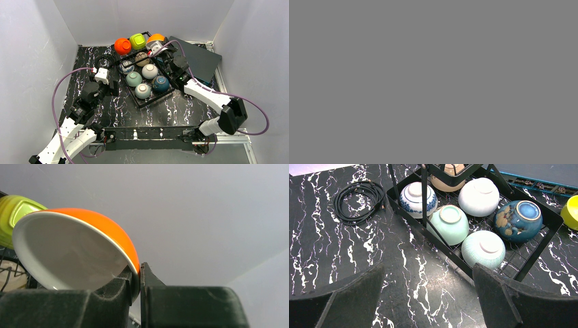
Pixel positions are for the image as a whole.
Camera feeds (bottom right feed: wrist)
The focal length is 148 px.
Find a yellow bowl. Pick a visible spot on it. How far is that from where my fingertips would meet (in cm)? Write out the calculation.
Where the fingertips would meet: pixel (428, 265), depth ~ 14.9 cm
Yellow bowl: pixel (570, 212), depth ~ 41.4 cm
Ahead = object depth - fingertip depth = 41.4 - 14.9 = 26.5 cm
Right of the fingertips ~ 39.9 cm
Down from the fingertips ~ -11.8 cm
Straight-line distance = sqrt(ahead**2 + right**2 + down**2) = sqrt(26.5**2 + 39.9**2 + (-11.8)**2) = 49.3 cm
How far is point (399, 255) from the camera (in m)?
0.413
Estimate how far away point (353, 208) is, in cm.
47.3
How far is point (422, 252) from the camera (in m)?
0.417
